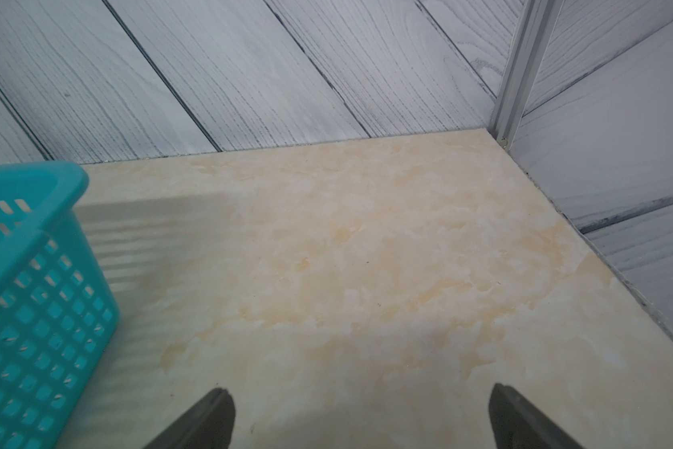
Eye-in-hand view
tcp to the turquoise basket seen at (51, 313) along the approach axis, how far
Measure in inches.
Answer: 2
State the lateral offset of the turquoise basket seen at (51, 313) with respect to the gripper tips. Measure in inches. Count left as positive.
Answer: 7
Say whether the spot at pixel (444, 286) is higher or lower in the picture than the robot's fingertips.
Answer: higher
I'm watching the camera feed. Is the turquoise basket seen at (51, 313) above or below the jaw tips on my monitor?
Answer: above
